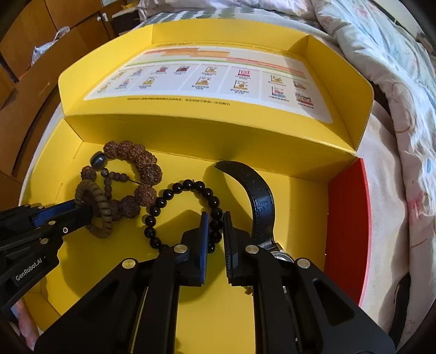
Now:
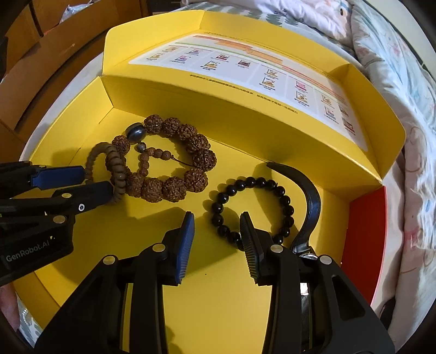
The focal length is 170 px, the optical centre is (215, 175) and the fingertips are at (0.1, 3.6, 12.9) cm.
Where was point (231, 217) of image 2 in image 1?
[181, 224]
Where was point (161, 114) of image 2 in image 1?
[116, 140]
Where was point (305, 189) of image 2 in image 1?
[247, 186]
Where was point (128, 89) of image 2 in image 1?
[86, 124]
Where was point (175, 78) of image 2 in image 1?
[115, 106]
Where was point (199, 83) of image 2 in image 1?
[134, 105]
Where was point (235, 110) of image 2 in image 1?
[165, 122]
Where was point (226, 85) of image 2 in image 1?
[156, 99]
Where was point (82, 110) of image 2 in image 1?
[57, 150]
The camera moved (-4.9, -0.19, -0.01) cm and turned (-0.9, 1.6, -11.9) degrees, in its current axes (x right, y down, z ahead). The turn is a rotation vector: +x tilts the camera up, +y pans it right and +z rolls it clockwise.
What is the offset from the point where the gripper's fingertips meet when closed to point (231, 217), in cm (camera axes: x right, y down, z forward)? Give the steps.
Same point in image 1: (181, 224)
Lens distortion: small
With the camera's turn undone = (181, 224) rotated by (0.9, -1.6, 11.9) degrees = (167, 213)
Shift in x = 167 - 231 = -64 px
Pixels from centre = 167 - 215 = -48 px
Depth = (focal length * move right - pixels from centre * move ahead) / shift = (170 * (-4.9) - (-48) * (-0.01)) / (-64) = (-833 - 0.48) / (-64) = -833.48 / (-64) = 13.0 cm
Right of the camera: about 1.3 cm
Down from the camera: about 3.4 cm
From the fingertips = (right, down, depth) - fingertips = (1.3, 3.4, 13.0) - (0.1, 3.6, 12.9) = (1.2, -0.2, 0.1) cm
Between the fingers? yes
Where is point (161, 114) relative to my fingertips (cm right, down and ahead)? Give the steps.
Same point in image 1: (116, 140)
Lens distortion: too large to triangulate
Depth by eye: about 16.2 cm
Right of the camera: about -5.6 cm
Down from the camera: about -6.3 cm
From the fingertips = (right, down, depth) - fingertips = (-5.6, -6.3, 16.2) - (0.1, 3.6, 12.9) = (-5.7, -9.9, 3.3) cm
Between the fingers? no
